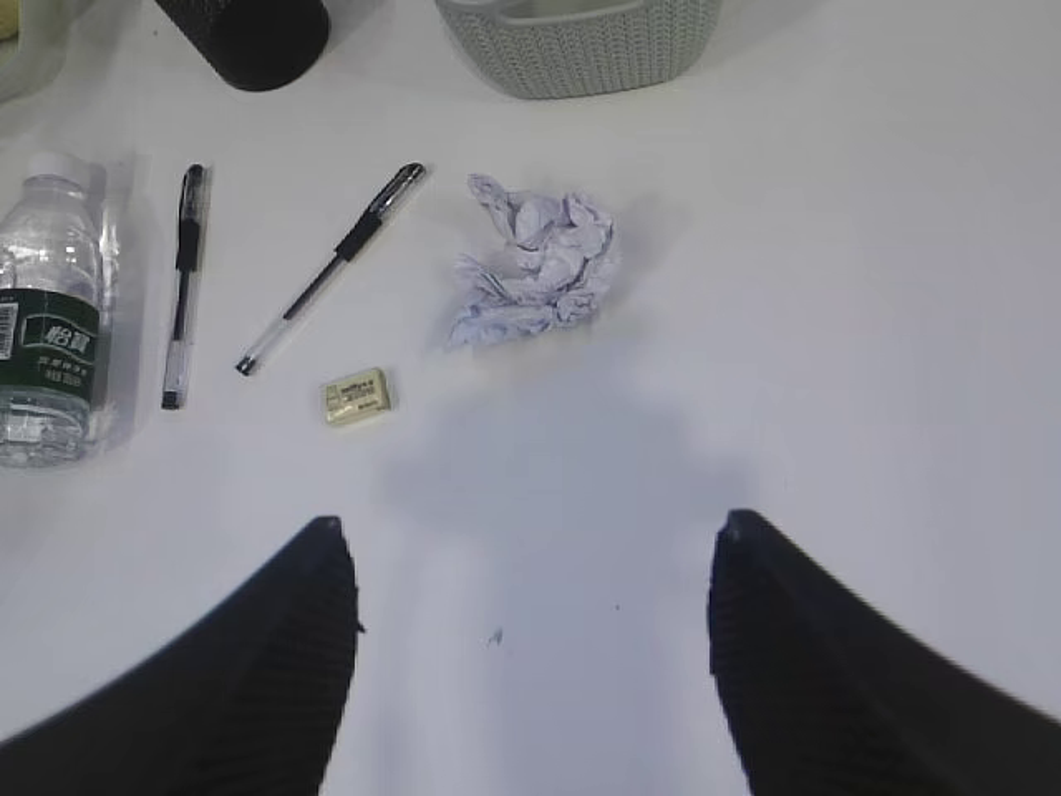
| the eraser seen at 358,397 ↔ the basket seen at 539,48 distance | 19.4 cm |
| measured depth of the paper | 39.6 cm |
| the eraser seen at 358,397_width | 2.3 cm |
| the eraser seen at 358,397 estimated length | 3.3 cm |
